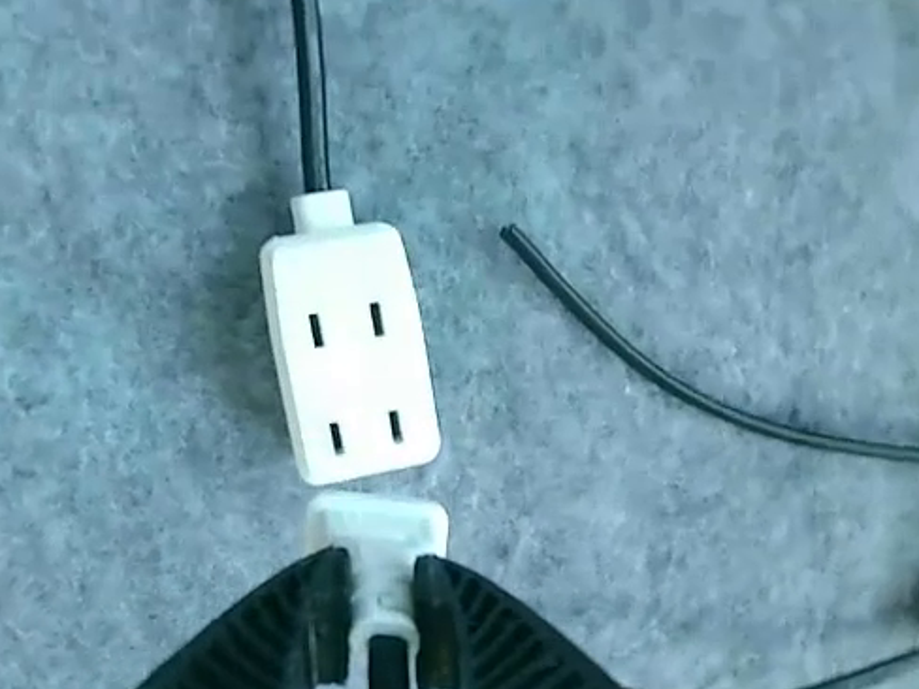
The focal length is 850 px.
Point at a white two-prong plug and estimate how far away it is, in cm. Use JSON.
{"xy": [373, 533], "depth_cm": 13.2}
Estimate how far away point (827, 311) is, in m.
0.200
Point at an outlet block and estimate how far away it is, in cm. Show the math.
Position in the image: (351, 351)
Opposite edges: (318, 194), (374, 473)
Apparent size = sqrt((374 - 318)**2 + (473 - 194)**2) = 285 px
Actual size ~ 5.5 cm
Distance from the camera = focal length * actual size / apparent size = 850 * 5.5 / 285 = 16.4 cm
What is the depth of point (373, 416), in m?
0.166
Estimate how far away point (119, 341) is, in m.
0.173
